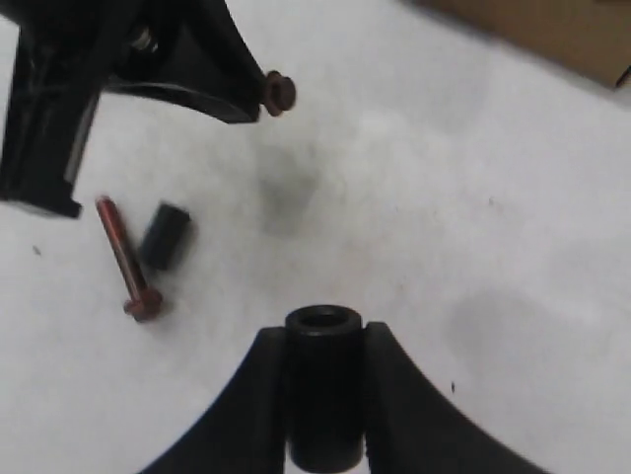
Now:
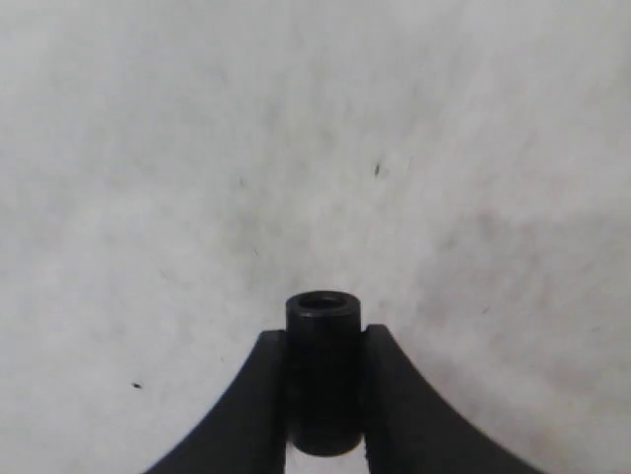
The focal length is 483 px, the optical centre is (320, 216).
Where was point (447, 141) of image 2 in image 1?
out of view
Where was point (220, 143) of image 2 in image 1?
out of view
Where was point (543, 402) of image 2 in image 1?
[334, 184]
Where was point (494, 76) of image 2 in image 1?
out of view
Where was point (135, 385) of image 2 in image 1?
out of view
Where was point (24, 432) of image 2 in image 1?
out of view
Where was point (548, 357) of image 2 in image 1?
[343, 151]
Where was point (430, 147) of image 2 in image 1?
out of view
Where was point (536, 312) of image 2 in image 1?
[340, 116]
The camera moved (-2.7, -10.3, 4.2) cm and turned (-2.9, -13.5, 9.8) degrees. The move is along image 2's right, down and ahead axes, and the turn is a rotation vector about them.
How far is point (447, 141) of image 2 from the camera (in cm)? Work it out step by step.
In image 1: out of view, so can't triangulate
Depth ~ 19.5 cm
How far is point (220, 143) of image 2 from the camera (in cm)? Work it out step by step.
In image 1: out of view, so can't triangulate
Depth ~ 22.8 cm
